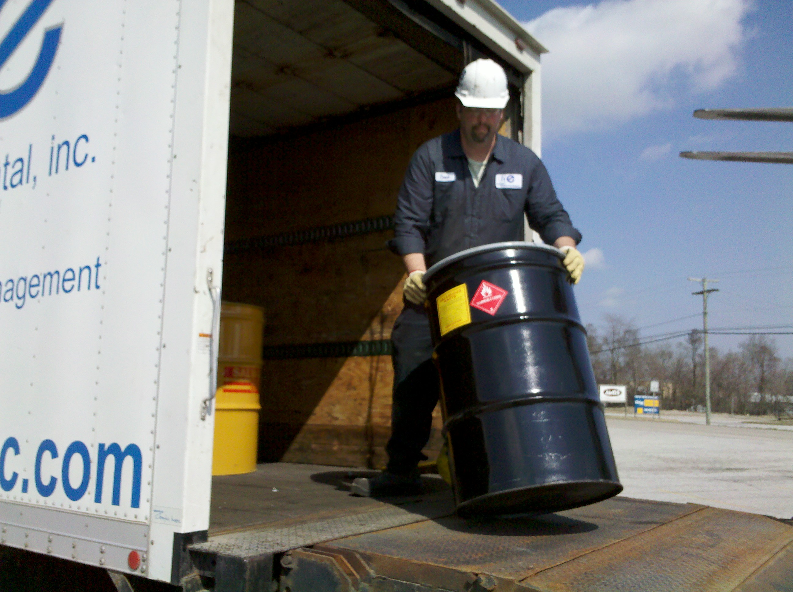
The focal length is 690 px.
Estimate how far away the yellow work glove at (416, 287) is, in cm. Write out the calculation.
Edge pixels: (416, 270), (416, 304)
Actual size ~ 14.1 cm
Size in the image = 304 - 270 = 34 px
Depth = focal length * actual size / size in the image = 690 * 14.1 / 34 = 286.1 cm
